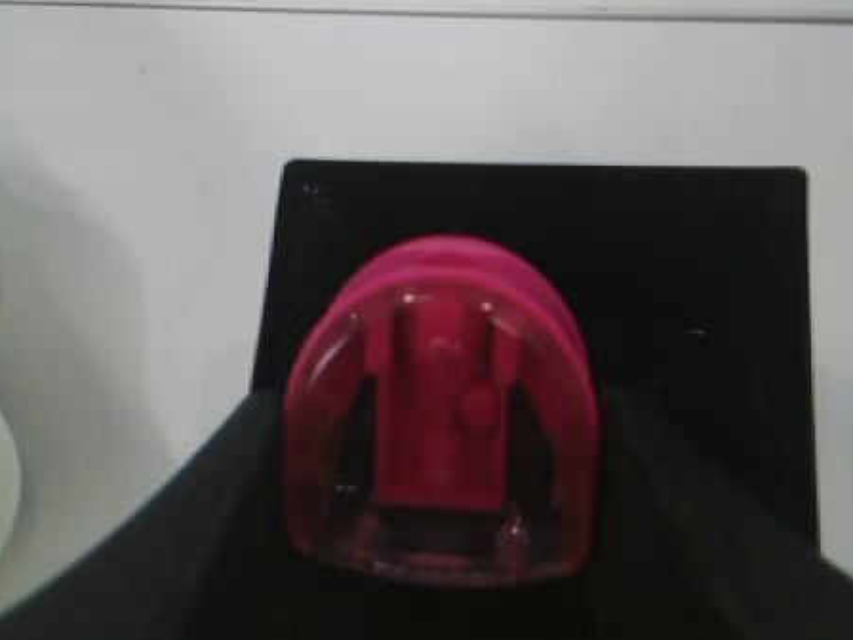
Q: What's the grasp width for the pink sharpener in m? Tell me briefly.
A: 0.036 metres or so.
